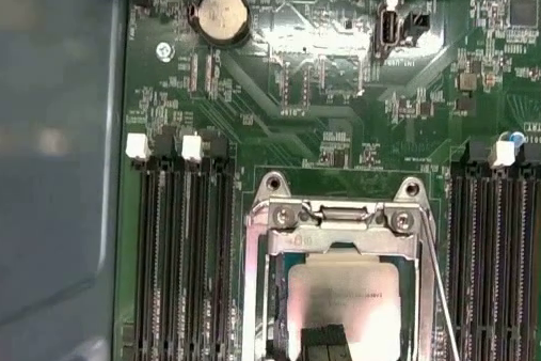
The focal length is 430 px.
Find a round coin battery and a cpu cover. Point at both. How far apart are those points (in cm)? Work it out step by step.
Round coin battery: pixel (222, 16), depth ≈ 16.7 cm
Cpu cover: pixel (336, 231), depth ≈ 16.4 cm
Difference in the image plane ≈ 9.5 cm
Depth difference = 16.7 - 16.4 = 0.3 cm
Total distance = √(difference in the image plane² + depth difference²) = √(9.5² + 0.3²) = 9.5 cm
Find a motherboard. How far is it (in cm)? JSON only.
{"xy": [313, 94], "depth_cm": 17.2}
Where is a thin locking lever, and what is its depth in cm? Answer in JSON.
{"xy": [452, 345], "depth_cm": 16.7}
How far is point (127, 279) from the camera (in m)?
0.169
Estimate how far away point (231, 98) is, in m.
0.172
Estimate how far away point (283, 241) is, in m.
0.163
